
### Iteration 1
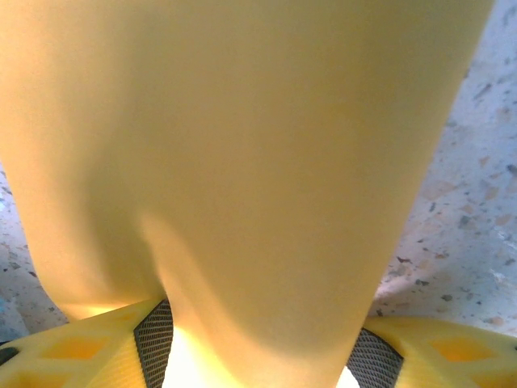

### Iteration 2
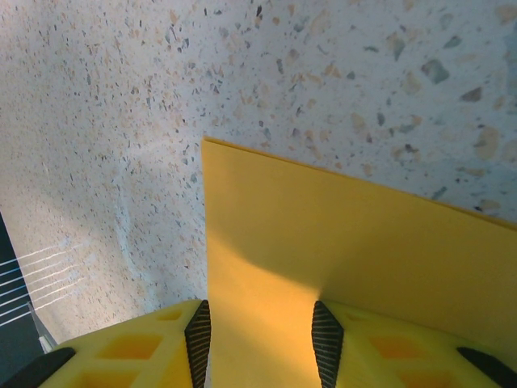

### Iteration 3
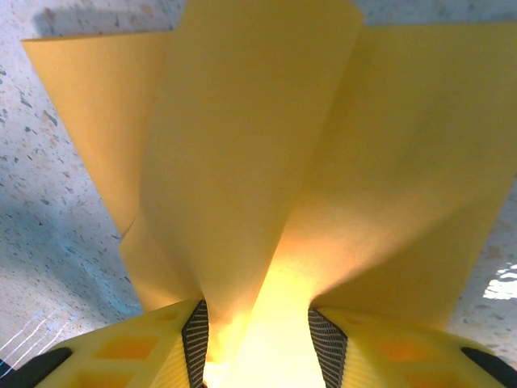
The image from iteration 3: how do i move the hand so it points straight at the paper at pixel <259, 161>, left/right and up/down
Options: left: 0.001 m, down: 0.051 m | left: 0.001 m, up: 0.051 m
left: 0.001 m, up: 0.051 m
